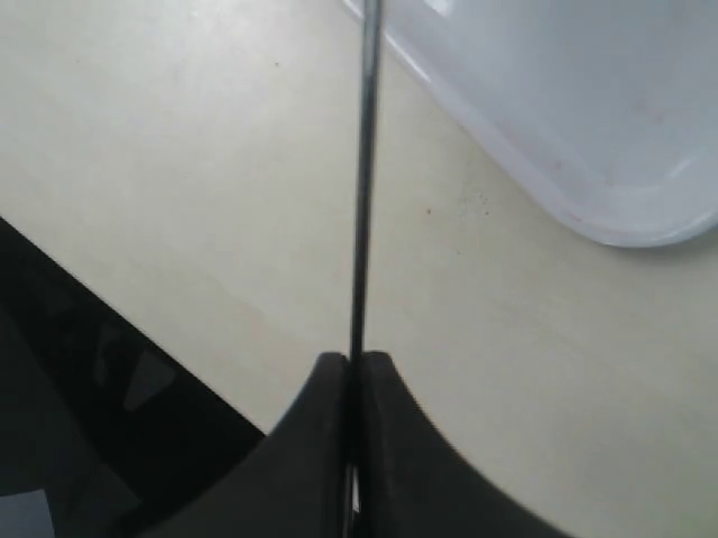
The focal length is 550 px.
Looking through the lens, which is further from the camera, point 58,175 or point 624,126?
point 58,175

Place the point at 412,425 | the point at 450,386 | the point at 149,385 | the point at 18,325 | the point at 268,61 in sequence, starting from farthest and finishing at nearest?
the point at 18,325
the point at 149,385
the point at 268,61
the point at 450,386
the point at 412,425

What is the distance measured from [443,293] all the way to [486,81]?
7.4 centimetres

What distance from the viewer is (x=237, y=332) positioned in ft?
0.77

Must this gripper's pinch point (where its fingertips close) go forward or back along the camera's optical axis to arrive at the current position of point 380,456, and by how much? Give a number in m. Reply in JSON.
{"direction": "back", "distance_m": 0.043}

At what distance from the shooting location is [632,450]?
0.560 ft

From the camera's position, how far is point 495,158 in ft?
0.60

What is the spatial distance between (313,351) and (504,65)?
0.13 metres

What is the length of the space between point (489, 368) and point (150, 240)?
16.1 centimetres

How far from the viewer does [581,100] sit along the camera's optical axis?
0.569ft

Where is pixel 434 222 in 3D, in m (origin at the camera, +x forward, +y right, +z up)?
(0.196, 0.027, 0.008)

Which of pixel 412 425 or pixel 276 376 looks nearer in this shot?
pixel 412 425

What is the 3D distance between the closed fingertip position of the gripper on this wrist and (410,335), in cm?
8.4

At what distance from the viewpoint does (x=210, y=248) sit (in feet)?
0.79

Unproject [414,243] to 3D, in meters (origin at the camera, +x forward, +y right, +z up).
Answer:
(0.200, 0.021, 0.001)

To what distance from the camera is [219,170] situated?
0.24 metres

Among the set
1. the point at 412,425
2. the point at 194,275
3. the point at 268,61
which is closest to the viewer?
the point at 412,425

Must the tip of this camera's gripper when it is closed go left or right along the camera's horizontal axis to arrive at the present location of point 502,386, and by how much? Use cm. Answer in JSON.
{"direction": "right", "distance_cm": 4.9}

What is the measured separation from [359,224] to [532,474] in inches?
4.09

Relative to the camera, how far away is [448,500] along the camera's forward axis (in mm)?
66

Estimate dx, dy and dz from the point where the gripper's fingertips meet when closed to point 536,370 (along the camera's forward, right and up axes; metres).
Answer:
(0.062, 0.059, -0.009)

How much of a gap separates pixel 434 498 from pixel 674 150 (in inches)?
5.50

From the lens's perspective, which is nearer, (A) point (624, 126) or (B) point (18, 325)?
(A) point (624, 126)

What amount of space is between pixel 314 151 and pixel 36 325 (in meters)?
0.21

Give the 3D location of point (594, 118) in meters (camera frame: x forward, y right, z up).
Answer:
(0.172, 0.073, 0.039)

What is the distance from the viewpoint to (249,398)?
0.23 metres

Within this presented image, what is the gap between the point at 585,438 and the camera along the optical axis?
17.6 centimetres
